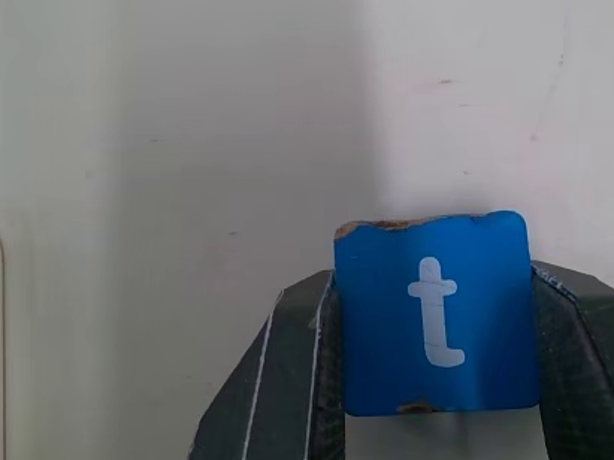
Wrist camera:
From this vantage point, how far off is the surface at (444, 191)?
Its depth is about 10.7 cm.
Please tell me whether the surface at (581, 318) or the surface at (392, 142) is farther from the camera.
The farther one is the surface at (392, 142).
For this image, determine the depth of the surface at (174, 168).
I'd say 11.3 cm.
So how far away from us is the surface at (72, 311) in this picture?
It's about 10.8 cm away.
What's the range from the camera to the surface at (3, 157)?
It's 11.9 cm away.
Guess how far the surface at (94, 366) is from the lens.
Depth: 10.4 cm.
